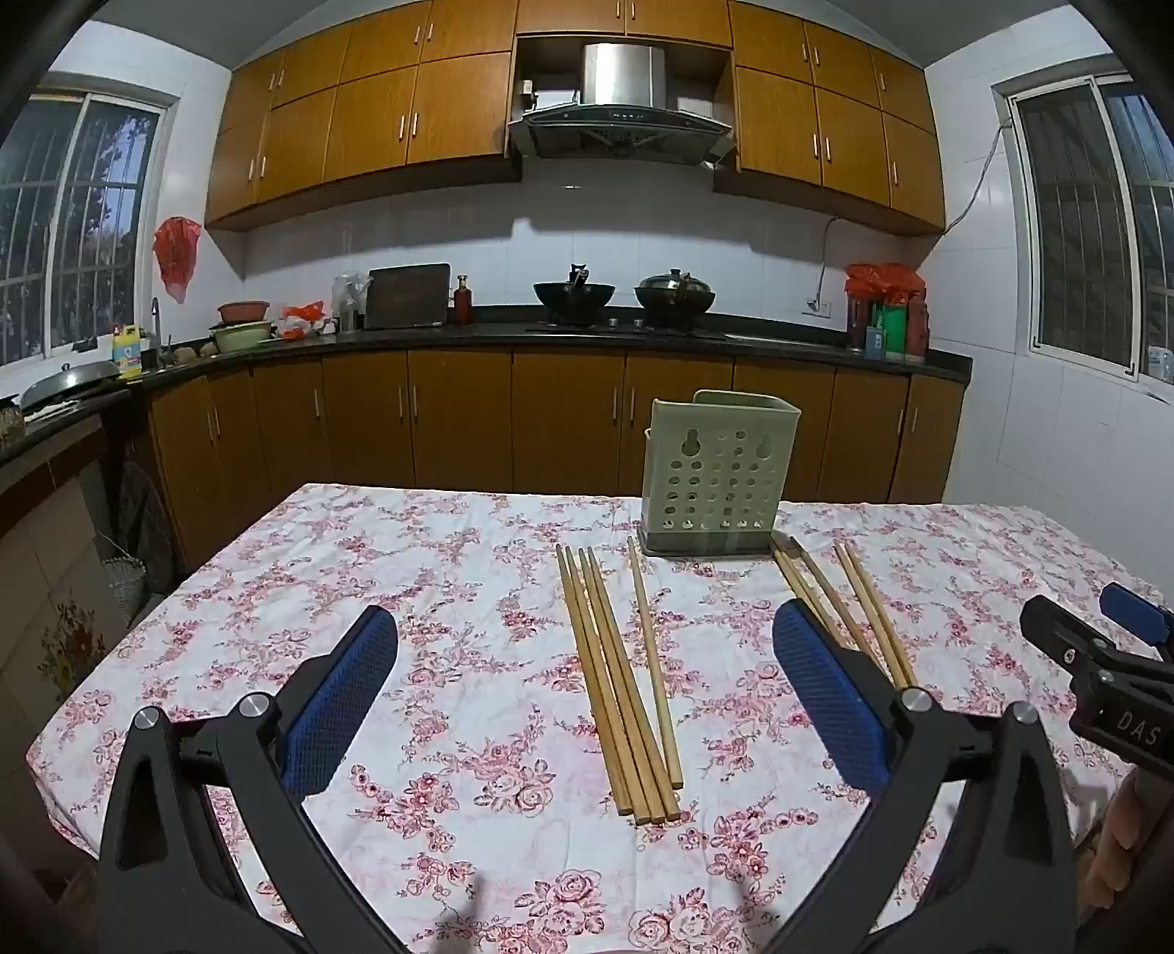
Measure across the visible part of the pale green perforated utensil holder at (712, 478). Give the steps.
Actual size ≈ 16.0 cm
Edges: (712, 555), (726, 390)
Apparent size = √((726 - 712)² + (555 - 390)²) = 166 px
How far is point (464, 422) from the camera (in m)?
1.58
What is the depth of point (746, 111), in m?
1.32
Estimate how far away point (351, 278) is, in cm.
182.1
